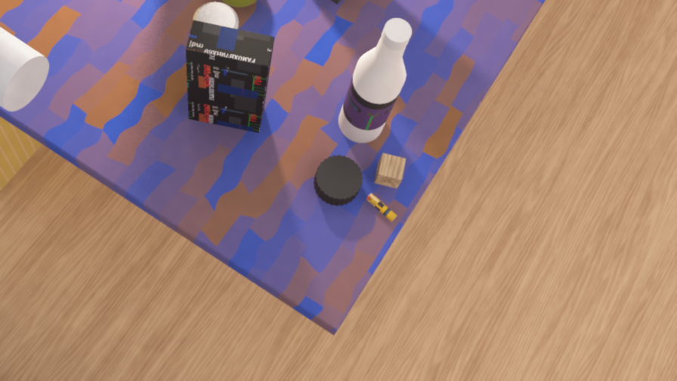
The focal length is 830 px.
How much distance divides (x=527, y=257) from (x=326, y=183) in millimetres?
869

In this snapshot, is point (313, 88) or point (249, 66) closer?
point (249, 66)

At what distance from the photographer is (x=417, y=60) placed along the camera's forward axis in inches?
45.21

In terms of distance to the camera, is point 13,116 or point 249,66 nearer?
point 249,66

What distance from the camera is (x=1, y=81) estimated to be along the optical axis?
73.4 centimetres

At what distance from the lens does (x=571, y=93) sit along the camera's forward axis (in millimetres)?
1945

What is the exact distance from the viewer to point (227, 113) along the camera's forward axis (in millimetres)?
1034

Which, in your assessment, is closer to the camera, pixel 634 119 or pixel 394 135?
pixel 394 135

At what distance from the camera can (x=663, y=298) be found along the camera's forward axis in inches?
70.69

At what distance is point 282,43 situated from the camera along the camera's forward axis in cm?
112.6

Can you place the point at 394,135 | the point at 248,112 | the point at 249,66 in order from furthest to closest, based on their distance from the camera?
1. the point at 394,135
2. the point at 248,112
3. the point at 249,66

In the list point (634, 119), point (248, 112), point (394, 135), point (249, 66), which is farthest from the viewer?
point (634, 119)

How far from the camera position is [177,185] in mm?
1032

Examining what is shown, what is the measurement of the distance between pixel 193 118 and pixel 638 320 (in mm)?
1149

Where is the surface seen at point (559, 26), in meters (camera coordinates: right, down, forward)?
(0.535, -0.396, 2.007)

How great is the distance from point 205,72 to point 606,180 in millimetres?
1207

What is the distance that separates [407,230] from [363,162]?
701 millimetres

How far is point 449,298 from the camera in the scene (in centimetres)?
172.3

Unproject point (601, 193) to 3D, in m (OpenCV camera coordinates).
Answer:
(0.592, 0.006, 1.864)

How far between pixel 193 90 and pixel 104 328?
2.534 feet

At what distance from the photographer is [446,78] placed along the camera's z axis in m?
1.144

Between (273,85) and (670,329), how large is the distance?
1.129 meters

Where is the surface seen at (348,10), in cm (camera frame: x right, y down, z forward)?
(1.4, -25.1, 116.0)
